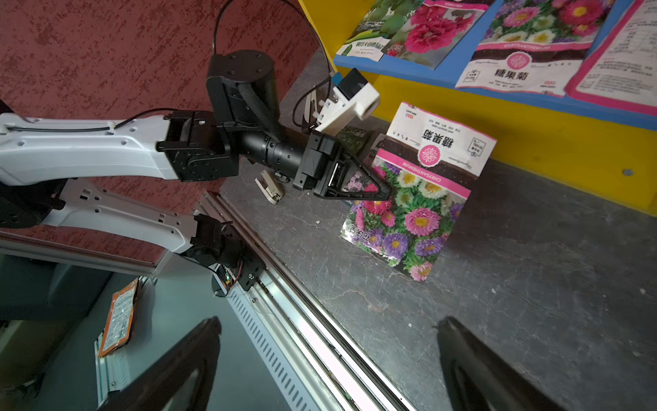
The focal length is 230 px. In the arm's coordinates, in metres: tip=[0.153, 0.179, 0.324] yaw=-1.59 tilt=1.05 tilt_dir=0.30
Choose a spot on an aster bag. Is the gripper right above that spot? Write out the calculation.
Aster bag: pixel (432, 156)
Going straight down, the gripper lands at: (428, 337)
Gap right in the picture ~ 0.059 m
Gap up in the picture ~ 0.172 m
Picture right, in the arm's axes = (cos(yaw), sin(yaw)) = (cos(-1.59), sin(-1.59)) = (-0.019, -1.000)
Picture up, in the arm's axes = (-sin(yaw), cos(yaw)) = (1.000, -0.019)
Move = gap right * picture right + gap up * picture up = 0.059 * (-0.019, -1.000) + 0.172 * (1.000, -0.019) = (0.171, -0.062) m
Target = tip + move = (0.153, 0.179) + (0.171, -0.062) = (0.324, 0.117) m
Distance to move = sqrt(0.171**2 + (-0.062)**2) = 0.182 m
Lined up (within 0.02 m)? 0.182 >= 0.02, so no
